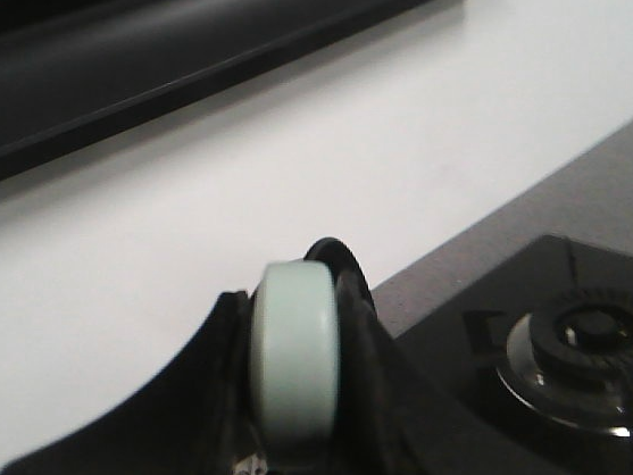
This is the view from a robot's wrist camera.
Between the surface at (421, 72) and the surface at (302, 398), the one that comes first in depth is the surface at (302, 398).
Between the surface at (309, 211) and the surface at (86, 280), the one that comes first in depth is the surface at (86, 280).
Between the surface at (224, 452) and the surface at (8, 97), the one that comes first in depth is the surface at (224, 452).
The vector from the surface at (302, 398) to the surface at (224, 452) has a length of 1.9 cm.
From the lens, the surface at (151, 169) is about 52.7 cm away.
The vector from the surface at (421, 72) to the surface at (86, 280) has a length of 43.8 cm.
